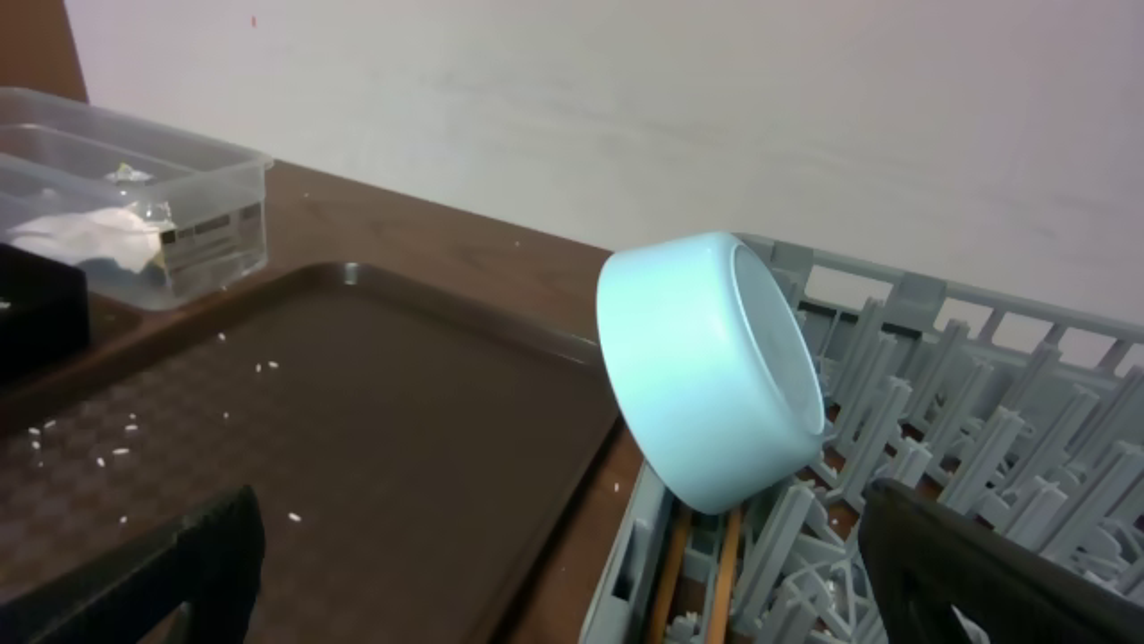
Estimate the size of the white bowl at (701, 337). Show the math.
True size ≈ 10.2 cm
Edges: (660, 243), (759, 491)
Apparent size = √((759 - 660)² + (491 - 243)²) = 267 px
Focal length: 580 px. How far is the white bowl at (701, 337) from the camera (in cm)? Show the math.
Distance from the camera = focal length · true size / apparent size = 580 · 10.2 / 267 = 22.2 cm
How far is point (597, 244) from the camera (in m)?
0.651
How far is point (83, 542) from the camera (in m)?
0.261
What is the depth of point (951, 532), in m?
0.074
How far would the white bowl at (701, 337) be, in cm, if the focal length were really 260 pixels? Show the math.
Distance from the camera = focal length · true size / apparent size = 260 · 10.2 / 267 = 9.9 cm
